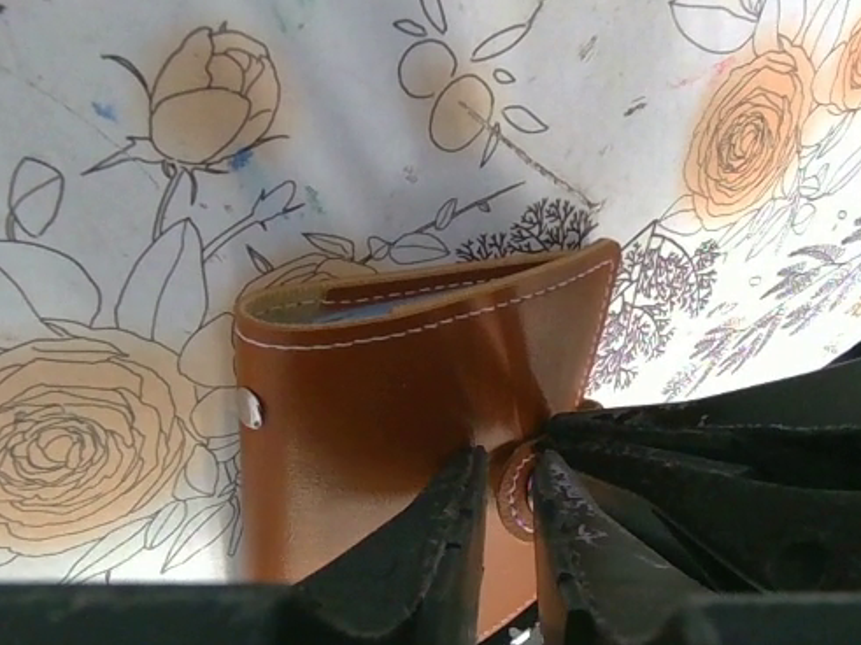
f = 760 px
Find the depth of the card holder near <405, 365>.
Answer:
About 126 millimetres from the camera.
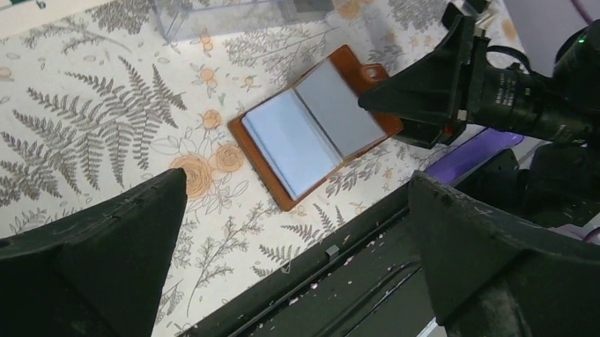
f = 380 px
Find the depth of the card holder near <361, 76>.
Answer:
About 354 millimetres from the camera.
